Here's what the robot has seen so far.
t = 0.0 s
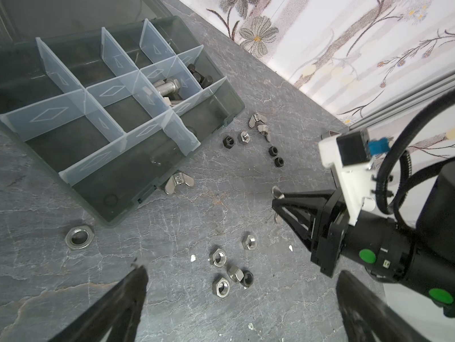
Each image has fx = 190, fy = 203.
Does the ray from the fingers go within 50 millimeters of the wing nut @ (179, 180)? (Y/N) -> N
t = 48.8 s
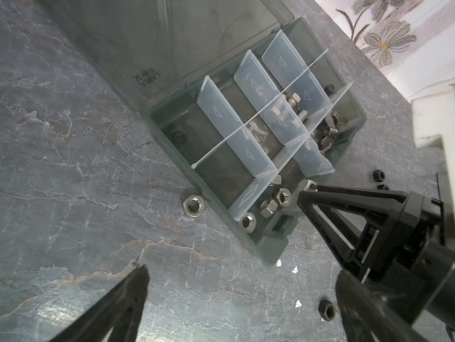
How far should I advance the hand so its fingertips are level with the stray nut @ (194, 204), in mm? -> 127 millimeters
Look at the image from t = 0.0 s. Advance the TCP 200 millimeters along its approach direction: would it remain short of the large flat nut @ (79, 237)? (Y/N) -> N
